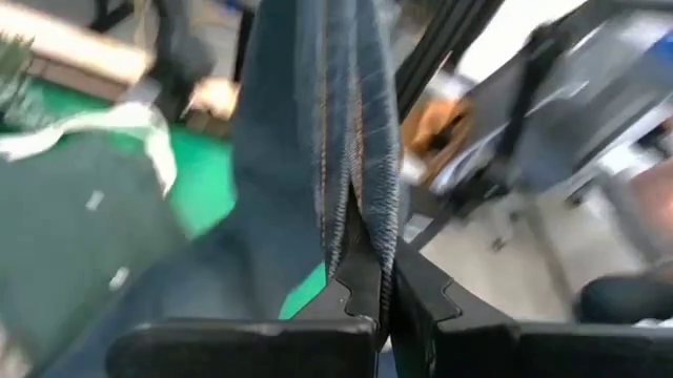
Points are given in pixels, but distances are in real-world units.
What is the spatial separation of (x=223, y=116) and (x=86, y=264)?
338mm

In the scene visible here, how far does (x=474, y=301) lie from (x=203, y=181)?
21.97 inches

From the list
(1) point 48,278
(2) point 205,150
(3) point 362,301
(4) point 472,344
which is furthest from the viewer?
(2) point 205,150

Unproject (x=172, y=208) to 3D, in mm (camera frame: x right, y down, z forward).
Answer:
(-248, 24, 505)

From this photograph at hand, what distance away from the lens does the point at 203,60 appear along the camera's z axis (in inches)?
23.21

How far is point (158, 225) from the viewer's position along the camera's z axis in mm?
465

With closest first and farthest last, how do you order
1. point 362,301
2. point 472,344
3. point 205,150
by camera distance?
point 472,344 → point 362,301 → point 205,150

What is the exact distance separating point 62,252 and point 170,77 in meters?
0.331

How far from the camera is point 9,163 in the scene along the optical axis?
0.417 metres

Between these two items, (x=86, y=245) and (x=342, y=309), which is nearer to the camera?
(x=342, y=309)

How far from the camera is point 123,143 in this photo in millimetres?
508

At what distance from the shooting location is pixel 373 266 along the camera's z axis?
81 mm

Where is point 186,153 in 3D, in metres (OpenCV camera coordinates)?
(-0.261, -0.066, 0.579)

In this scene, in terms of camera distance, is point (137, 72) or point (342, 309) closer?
point (342, 309)

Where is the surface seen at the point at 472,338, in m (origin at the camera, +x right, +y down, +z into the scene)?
(0.017, 0.019, 0.044)

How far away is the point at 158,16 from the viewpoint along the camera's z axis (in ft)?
1.672

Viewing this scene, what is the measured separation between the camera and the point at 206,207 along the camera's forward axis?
0.532 m

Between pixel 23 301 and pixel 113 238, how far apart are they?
4.01 inches

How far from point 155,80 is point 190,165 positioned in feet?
0.523

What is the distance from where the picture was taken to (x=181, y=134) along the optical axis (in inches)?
23.56

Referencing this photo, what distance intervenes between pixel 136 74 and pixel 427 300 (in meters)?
0.715

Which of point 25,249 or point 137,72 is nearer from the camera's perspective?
point 25,249

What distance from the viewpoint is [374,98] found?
0.098m
